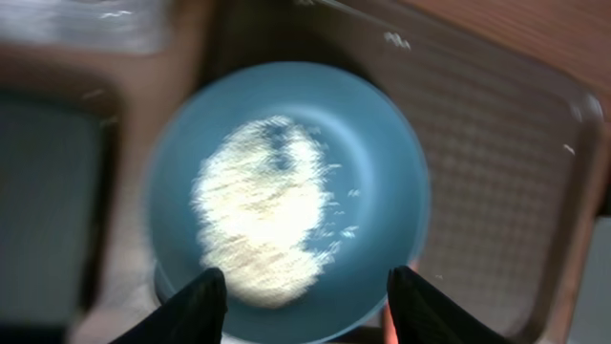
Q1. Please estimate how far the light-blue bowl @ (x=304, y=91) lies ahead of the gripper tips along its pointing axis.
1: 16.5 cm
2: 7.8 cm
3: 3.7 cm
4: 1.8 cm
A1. 1: 16.5 cm

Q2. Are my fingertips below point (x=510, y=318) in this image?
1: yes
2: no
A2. 2: no

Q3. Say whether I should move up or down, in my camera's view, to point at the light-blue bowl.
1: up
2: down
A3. 1: up

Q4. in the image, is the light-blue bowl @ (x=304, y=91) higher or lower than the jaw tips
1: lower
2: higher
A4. 2: higher

